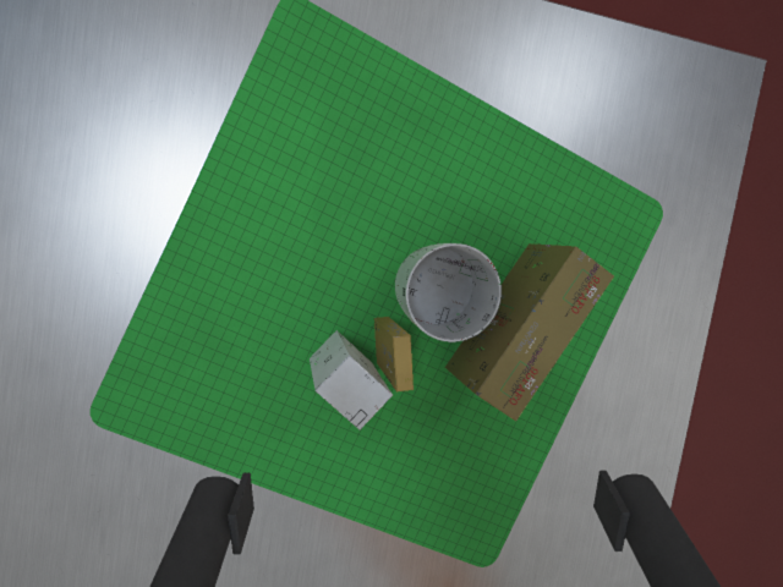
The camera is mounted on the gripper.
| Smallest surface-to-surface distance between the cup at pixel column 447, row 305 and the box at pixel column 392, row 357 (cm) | 1.0 cm |
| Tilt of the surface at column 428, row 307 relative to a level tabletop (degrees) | 0 degrees |
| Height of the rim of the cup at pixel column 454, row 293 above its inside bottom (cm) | 5.2 cm |
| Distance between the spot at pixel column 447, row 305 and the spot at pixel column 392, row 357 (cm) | 9.3 cm |
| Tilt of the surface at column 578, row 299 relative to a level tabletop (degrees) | 0 degrees |
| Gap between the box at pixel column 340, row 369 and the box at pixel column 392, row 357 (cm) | 0.4 cm |
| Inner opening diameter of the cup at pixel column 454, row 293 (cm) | 6.7 cm |
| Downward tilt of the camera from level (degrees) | 78 degrees |
